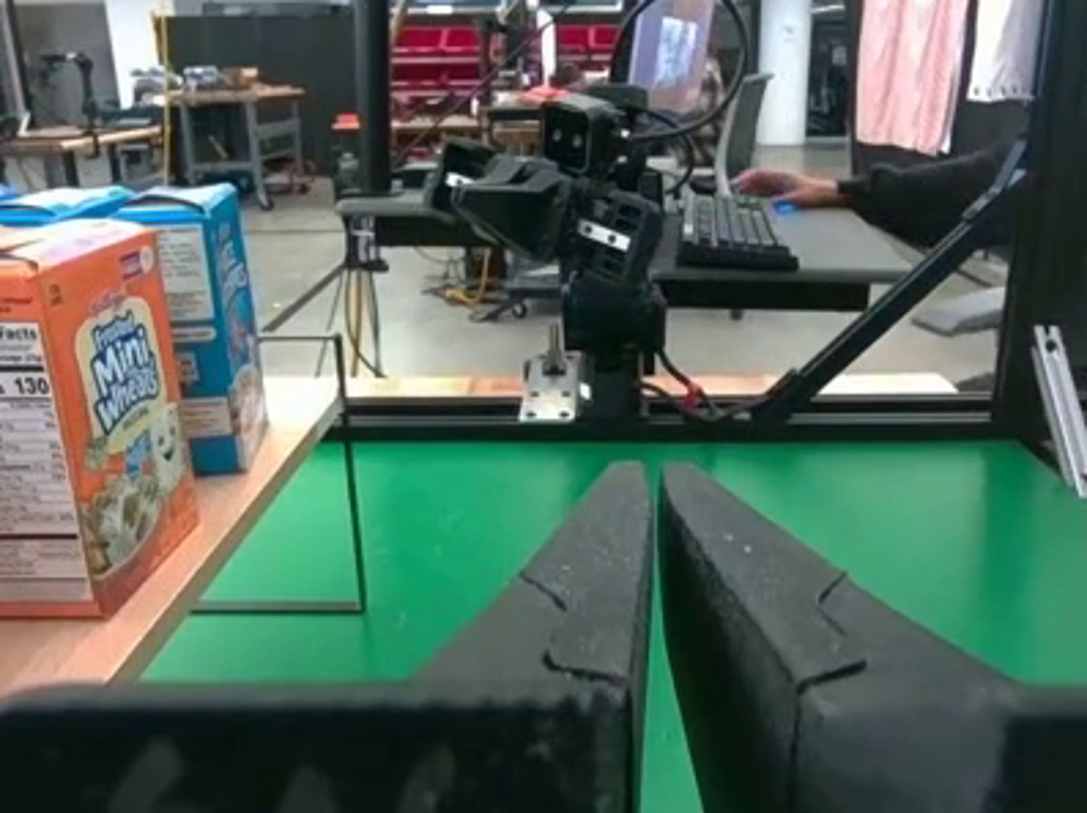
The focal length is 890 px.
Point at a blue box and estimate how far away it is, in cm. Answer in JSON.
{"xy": [190, 214], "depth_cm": 35.9}
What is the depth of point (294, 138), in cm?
505.1
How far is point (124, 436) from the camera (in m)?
0.31
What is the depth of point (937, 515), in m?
0.66
